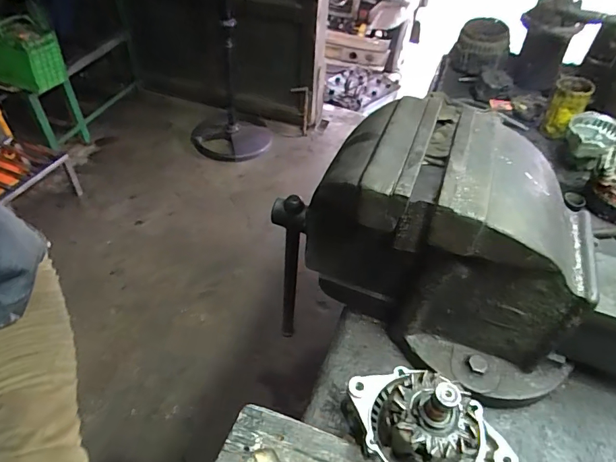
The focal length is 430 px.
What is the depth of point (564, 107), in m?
0.92
